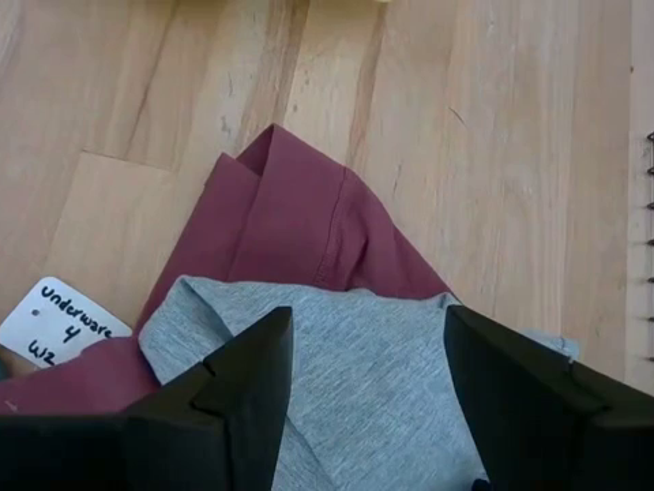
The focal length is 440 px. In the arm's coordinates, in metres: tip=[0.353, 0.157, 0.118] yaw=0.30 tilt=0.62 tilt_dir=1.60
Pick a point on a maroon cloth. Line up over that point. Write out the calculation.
Maroon cloth: at (297, 220)
Going straight down, the gripper lands at: (318, 334)
Offset right in the image ≈ -0.004 m
Offset up in the image ≈ 0.057 m
Image right, in the arm's axes = (cos(yaw), sin(yaw)) = (cos(0.30), sin(0.30)) = (0.955, 0.296)
Image up, in the arm's axes = (-sin(yaw), cos(yaw)) = (-0.296, 0.955)
Move = offset right * image right + offset up * image up = -0.004 * (0.955, 0.296) + 0.057 * (-0.296, 0.955) = (-0.021, 0.053) m
New position = tip + move = (0.353, 0.157) + (-0.021, 0.053) = (0.332, 0.210) m
Distance to move = sqrt((-0.021)^2 + 0.053^2) = 0.057 m
Lined up before moving (within 0.02 m)? 0.057 >= 0.02, so no
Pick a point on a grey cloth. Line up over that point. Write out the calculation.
Grey cloth: at (350, 382)
Going straight down, the gripper lands at: (318, 334)
Offset right in the image ≈ 0.011 m
Offset up in the image ≈ -0.018 m
Image right, in the arm's axes = (cos(yaw), sin(yaw)) = (cos(0.30), sin(0.30)) = (0.955, 0.296)
Image up, in the arm's axes = (-sin(yaw), cos(yaw)) = (-0.296, 0.955)
Move = offset right * image right + offset up * image up = 0.011 * (0.955, 0.296) + (-0.018) * (-0.296, 0.955) = (0.016, -0.014) m
New position = tip + move = (0.353, 0.157) + (0.016, -0.014) = (0.369, 0.143) m
Distance to move = sqrt(0.016^2 + (-0.014)^2) = 0.021 m
Lined up before moving (within 0.02 m)? 0.021 >= 0.02, so no
